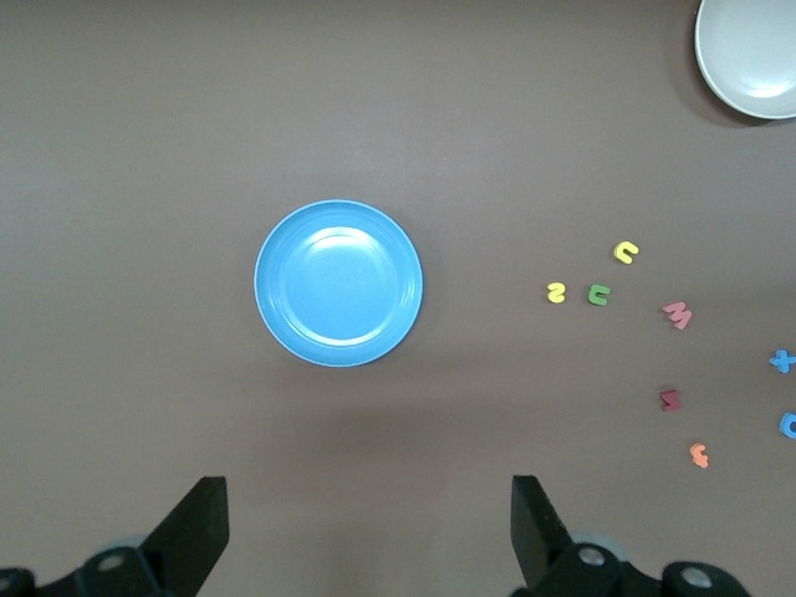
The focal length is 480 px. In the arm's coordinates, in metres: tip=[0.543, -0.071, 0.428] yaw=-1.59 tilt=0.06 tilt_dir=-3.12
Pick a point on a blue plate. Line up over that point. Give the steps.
Blue plate: pixel (338, 276)
Going straight down, the gripper lands at: (392, 304)
Offset right in the picture ≈ -0.064 m
Offset up in the picture ≈ 0.035 m
Picture right, in the arm's axes = (cos(yaw), sin(yaw)) = (cos(-1.59), sin(-1.59)) = (-0.019, -1.000)
Picture up, in the arm's axes = (-sin(yaw), cos(yaw)) = (1.000, -0.019)
Move = offset right × picture right + offset up × picture up = -0.064 × (-0.019, -1.000) + 0.035 × (1.000, -0.019) = (0.036, 0.063) m
Goal = tip + move = (0.543, -0.071) + (0.036, 0.063) = (0.579, -0.008) m
Distance to move = √(0.036² + 0.063²) = 0.073 m
Lined up before moving (within 0.02 m)? 0.073 ≥ 0.02, so no
